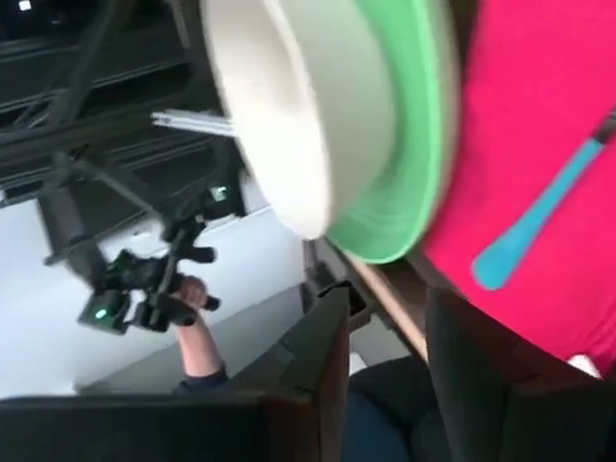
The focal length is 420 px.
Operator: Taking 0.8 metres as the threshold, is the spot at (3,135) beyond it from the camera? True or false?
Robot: False
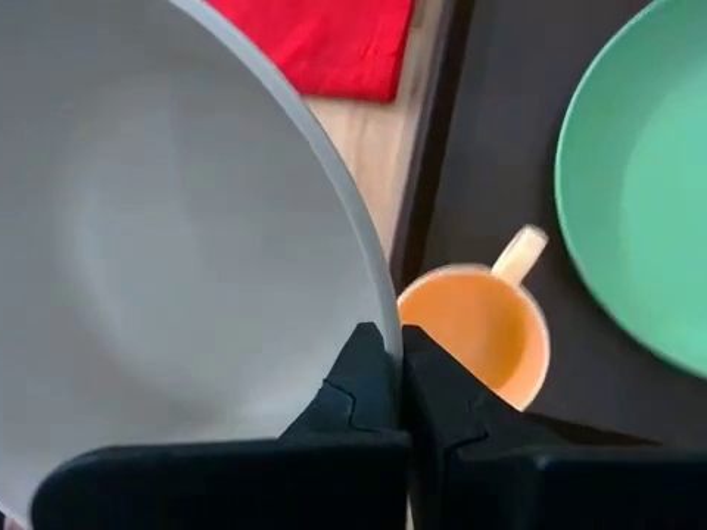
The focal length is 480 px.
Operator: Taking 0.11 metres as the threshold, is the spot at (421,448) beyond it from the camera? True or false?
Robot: False
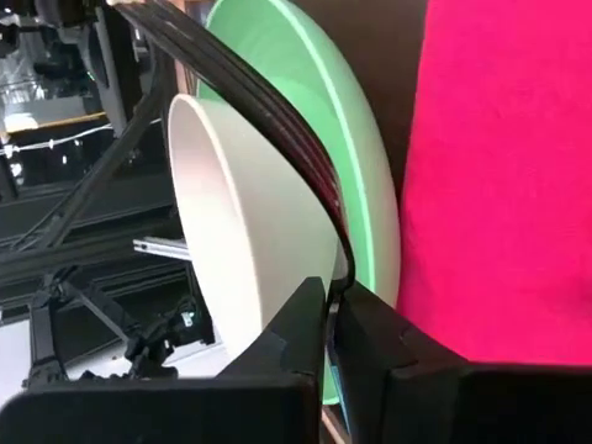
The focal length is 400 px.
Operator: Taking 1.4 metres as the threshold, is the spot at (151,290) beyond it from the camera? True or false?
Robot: True
